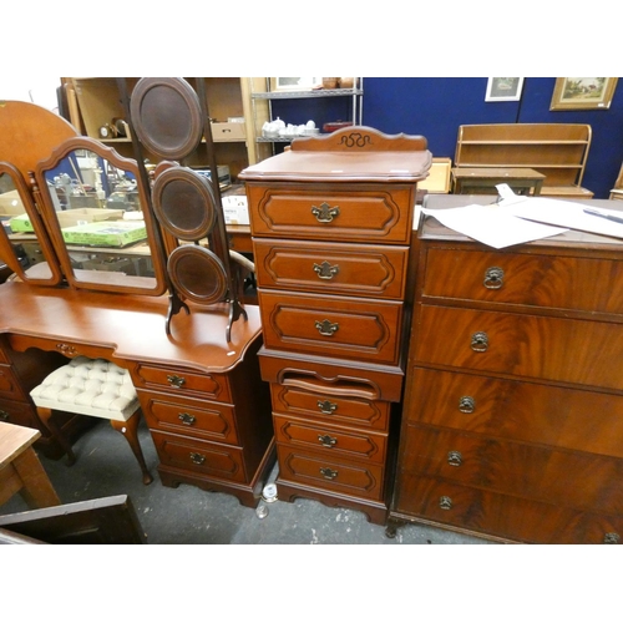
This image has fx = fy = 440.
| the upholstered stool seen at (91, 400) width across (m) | 0.4 |
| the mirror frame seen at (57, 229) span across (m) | 0.4 |
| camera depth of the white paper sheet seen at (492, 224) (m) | 1.1 |
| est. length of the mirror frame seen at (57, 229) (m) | 0.6 |
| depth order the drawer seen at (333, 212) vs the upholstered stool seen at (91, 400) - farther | upholstered stool |
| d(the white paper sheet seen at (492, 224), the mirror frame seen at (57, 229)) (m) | 1.6 |
